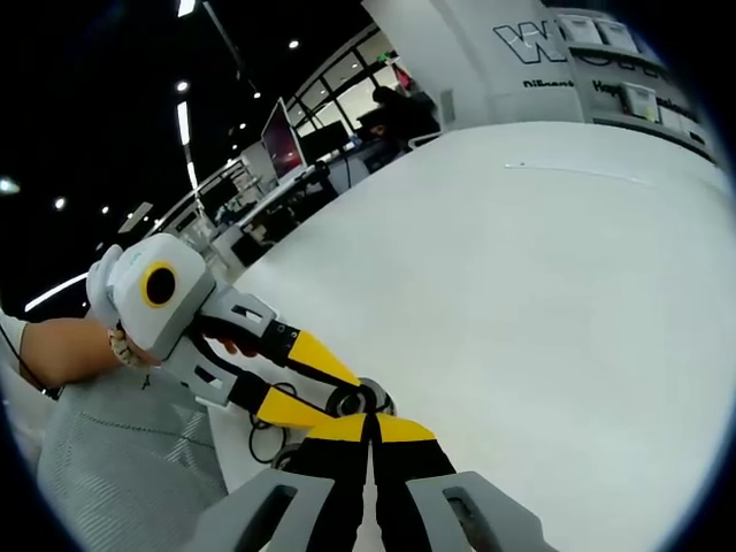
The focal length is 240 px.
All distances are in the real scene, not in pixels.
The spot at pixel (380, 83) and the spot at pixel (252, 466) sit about 330.1 centimetres from each other.
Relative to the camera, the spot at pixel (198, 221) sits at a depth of 366.3 centimetres.
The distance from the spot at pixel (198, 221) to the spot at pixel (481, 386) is 508.1 centimetres.
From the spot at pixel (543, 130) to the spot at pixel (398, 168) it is 45.7 centimetres.
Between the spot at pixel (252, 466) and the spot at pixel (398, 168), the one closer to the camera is the spot at pixel (252, 466).
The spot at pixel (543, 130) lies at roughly 43.8 centimetres from the camera.
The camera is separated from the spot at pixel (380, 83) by 211.5 centimetres.
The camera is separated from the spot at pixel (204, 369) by 12.1 centimetres.
